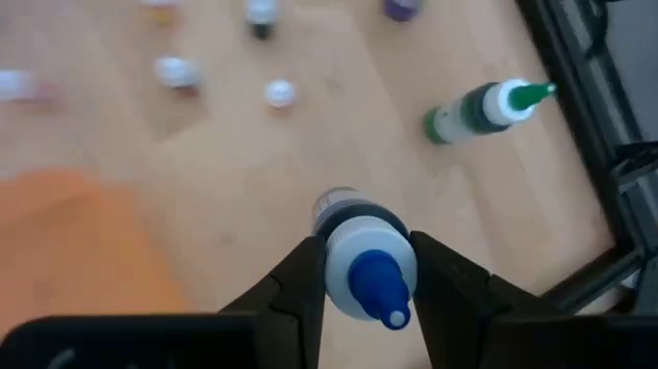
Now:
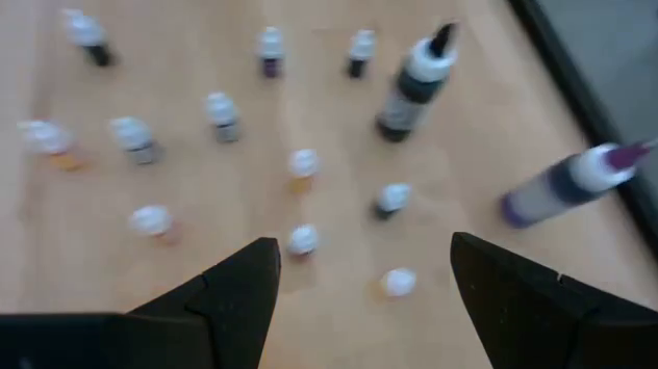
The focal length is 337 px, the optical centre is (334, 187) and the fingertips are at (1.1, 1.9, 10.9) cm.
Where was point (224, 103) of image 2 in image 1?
out of view
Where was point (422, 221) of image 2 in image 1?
[305, 33]
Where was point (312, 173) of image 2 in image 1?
out of view
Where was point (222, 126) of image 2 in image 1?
out of view
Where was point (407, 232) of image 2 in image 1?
[292, 46]
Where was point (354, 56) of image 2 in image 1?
out of view
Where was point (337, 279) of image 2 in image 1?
[228, 104]
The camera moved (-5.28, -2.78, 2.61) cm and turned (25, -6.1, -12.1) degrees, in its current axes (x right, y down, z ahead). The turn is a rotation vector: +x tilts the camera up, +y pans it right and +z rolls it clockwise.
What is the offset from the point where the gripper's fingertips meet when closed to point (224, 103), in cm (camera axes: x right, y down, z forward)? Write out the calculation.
In image 1: out of view, so can't triangulate
Depth ~ 25.7 cm
Right of the camera = (x - centre x) * depth / focal length = (224 - 334) * 25.7 / 337 = -8.4 cm
Down from the camera = (y - centre y) * depth / focal length = (103 - 187) * 25.7 / 337 = -6.4 cm
From the fingertips = (right, down, depth) - fingertips = (-8.4, -6.4, 25.7) - (1.1, 1.9, 10.9) = (-9.5, -8.3, 14.8) cm
Would the fingertips close on that exact spot? no
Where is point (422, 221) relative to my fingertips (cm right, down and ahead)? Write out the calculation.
In image 1: (305, 33)
Lens distortion: small
Without the rotation = (305, 33) rotated by (-25, 6.1, 12.1) degrees = (357, 190)
Shift in x = 357 - 422 = -65 px
Pixels from centre = 357 - 334 = 23 px
Depth = (focal length * move right - pixels from centre * move ahead) / shift = (337 * (-5.28) - 23 * 2.61) / (-65) = (-1779.36 - 60.03) / (-65) = -1839.39 / (-65) = 28.3 cm
Right of the camera = (x - centre x) * depth / focal length = (422 - 334) * 28.3 / 337 = 7.4 cm
Down from the camera = (y - centre y) * depth / focal length = (221 - 187) * 28.3 / 337 = 2.9 cm
From the fingertips = (right, down, depth) - fingertips = (7.4, 2.9, 28.3) - (1.1, 1.9, 10.9) = (6.3, 1.0, 17.4) cm
Would the fingertips close on that exact spot? no
